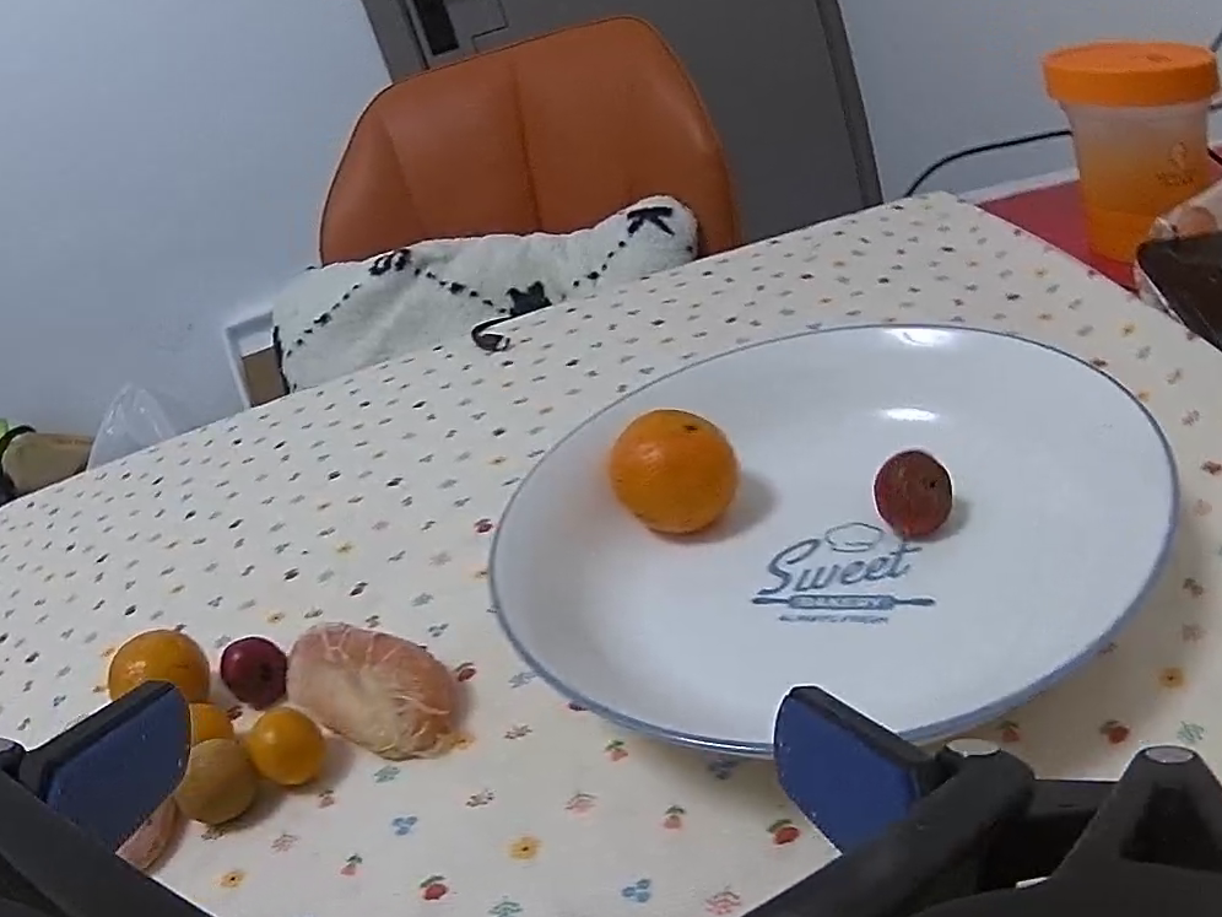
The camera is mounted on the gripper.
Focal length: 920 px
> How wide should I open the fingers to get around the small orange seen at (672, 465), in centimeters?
4.3
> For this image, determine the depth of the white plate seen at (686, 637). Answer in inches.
10.5
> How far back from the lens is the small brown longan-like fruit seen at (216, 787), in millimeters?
257
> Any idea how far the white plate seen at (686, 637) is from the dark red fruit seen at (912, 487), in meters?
0.083
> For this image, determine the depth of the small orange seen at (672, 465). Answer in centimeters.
29.2
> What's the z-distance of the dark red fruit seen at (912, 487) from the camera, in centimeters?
25.8
